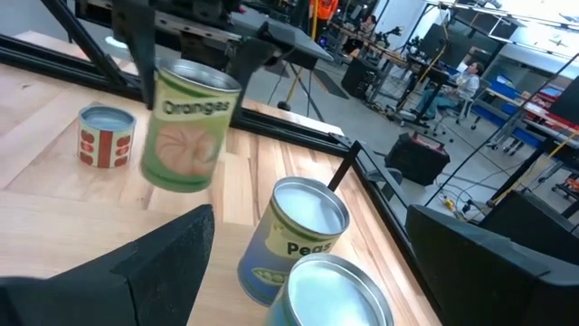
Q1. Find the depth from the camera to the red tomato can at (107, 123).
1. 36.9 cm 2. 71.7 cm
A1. 1

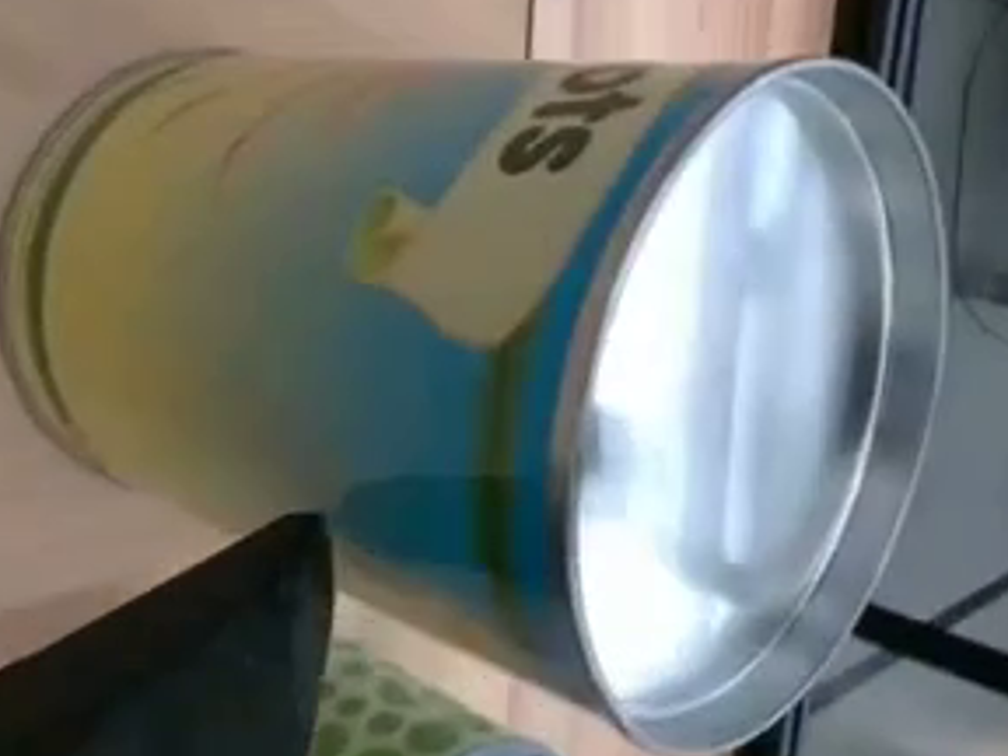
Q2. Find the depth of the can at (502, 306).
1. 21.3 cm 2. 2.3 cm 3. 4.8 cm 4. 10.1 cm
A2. 4

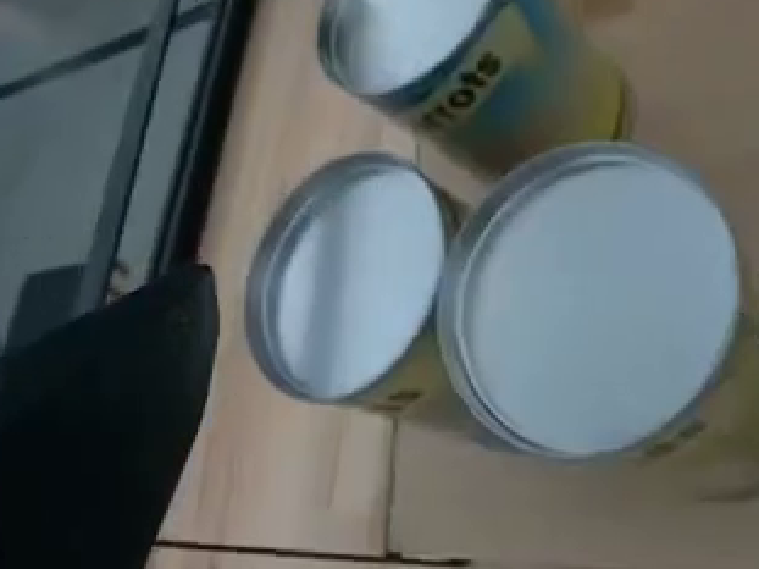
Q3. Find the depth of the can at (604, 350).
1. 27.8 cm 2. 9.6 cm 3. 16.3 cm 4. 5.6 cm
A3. 3

